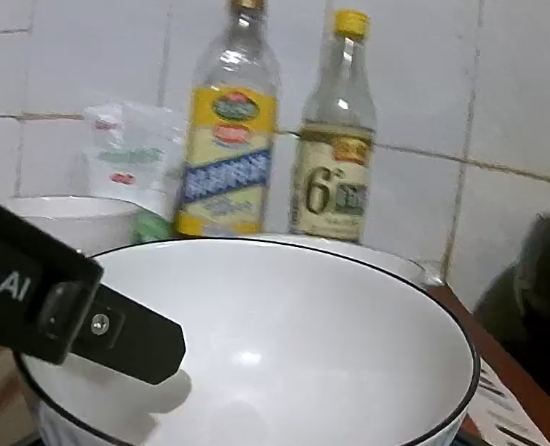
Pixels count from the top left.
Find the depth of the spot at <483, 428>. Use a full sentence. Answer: The camera sees the spot at <483, 428> at a depth of 0.241 m.
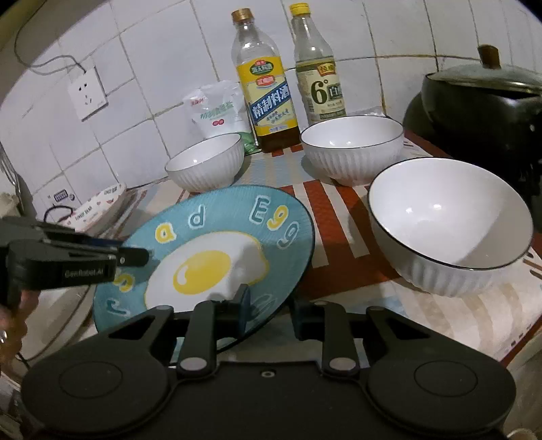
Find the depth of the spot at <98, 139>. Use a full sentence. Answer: The camera sees the spot at <98, 139> at a depth of 0.441 m.
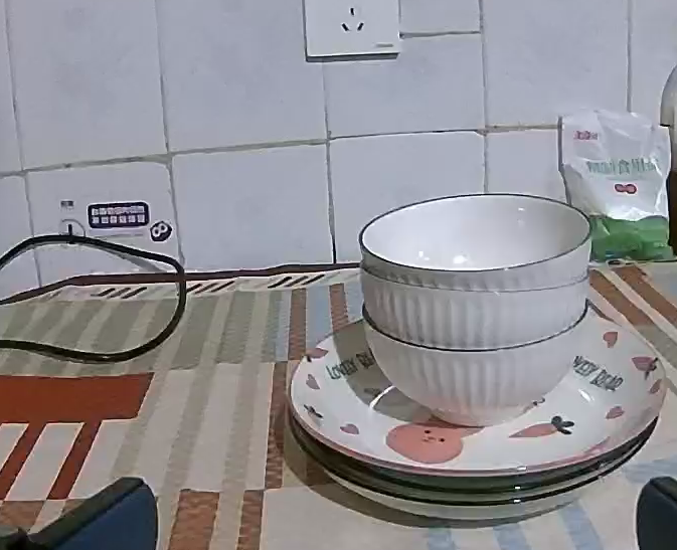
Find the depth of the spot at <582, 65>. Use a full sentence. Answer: The camera sees the spot at <582, 65> at a depth of 0.693 m.
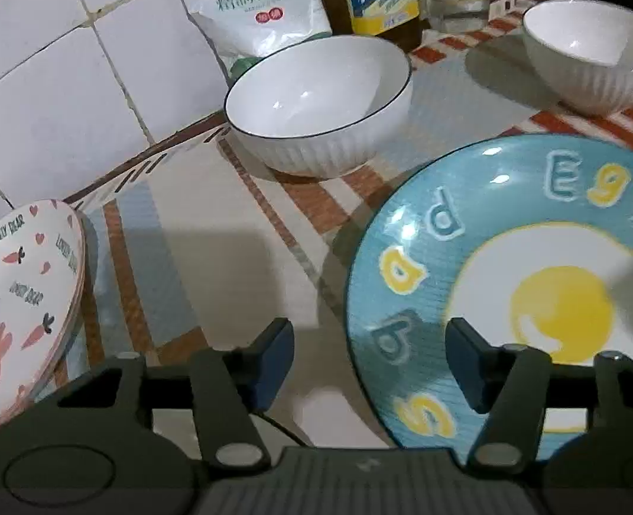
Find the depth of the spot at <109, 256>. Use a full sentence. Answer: The camera sees the spot at <109, 256> at a depth of 0.294 m.
